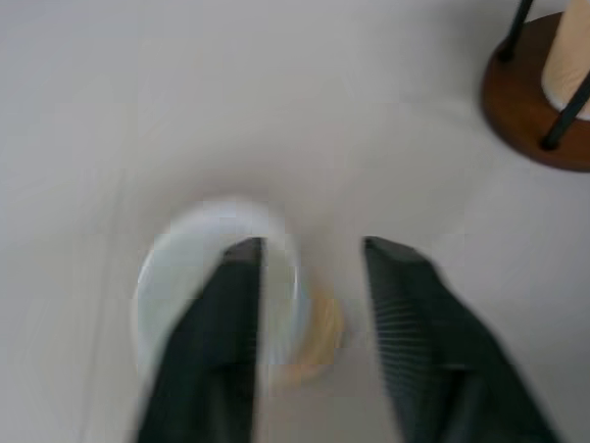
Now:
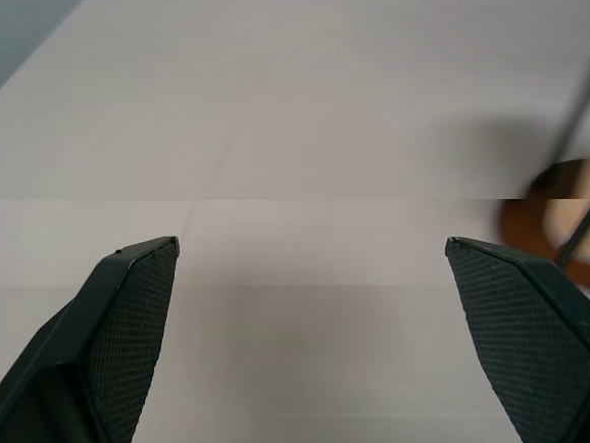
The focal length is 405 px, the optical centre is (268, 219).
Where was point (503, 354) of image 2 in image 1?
on the gripper
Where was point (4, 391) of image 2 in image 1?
on the gripper
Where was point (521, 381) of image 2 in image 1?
on the gripper
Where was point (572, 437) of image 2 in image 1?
on the gripper
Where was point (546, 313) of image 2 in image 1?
on the gripper
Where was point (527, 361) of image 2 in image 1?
on the gripper
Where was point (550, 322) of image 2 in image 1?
on the gripper
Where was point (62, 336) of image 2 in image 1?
on the gripper
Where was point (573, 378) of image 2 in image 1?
on the gripper
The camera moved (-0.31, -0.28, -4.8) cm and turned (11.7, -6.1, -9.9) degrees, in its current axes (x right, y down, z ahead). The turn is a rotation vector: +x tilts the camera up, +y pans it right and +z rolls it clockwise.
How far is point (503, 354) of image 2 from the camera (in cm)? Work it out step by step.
Same point in image 1: it moves with the camera, so can't triangulate
Depth ≈ 7.9 cm
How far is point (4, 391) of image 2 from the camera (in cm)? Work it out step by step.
Same point in image 1: it moves with the camera, so can't triangulate
Depth ≈ 5.6 cm
